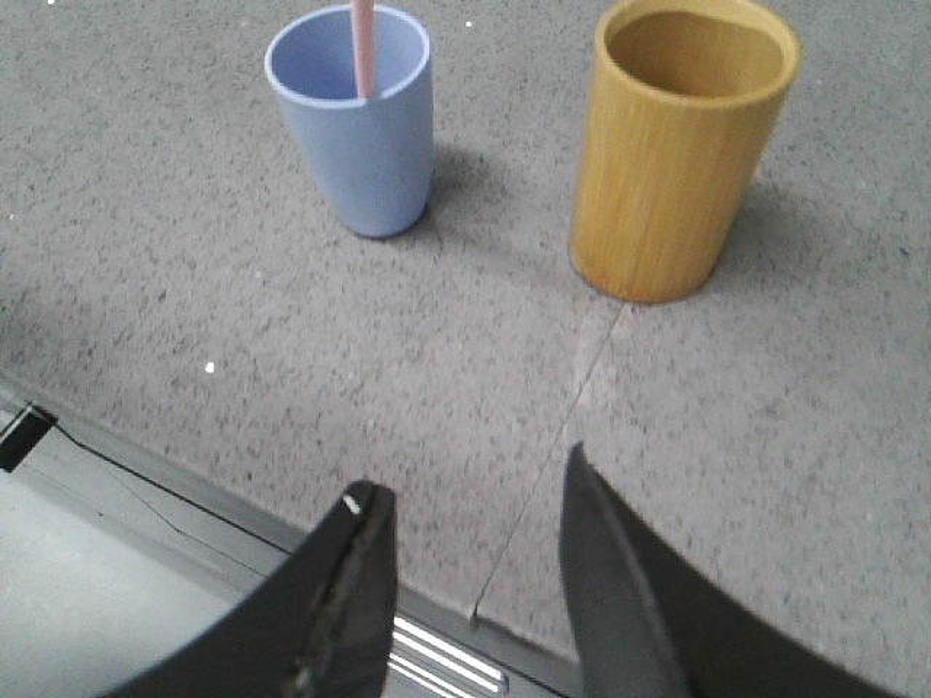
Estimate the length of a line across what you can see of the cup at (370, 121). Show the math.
Actual size ≈ 6.9 cm
Edges: (287, 123), (431, 120)
Size in pixels = √((431 - 287)² + (123 - 120)²) = 144 px
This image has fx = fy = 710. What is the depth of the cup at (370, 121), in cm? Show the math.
Distance from the camera = focal length × actual size / size in pixels = 710 × 6.9 / 144 = 34.0 cm
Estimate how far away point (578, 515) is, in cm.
10.0
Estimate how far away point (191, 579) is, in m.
1.150
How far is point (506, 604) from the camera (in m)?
0.298
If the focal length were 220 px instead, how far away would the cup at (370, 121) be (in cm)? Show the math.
Distance from the camera = focal length × actual size / size in pixels = 220 × 6.9 / 144 = 10.5 cm
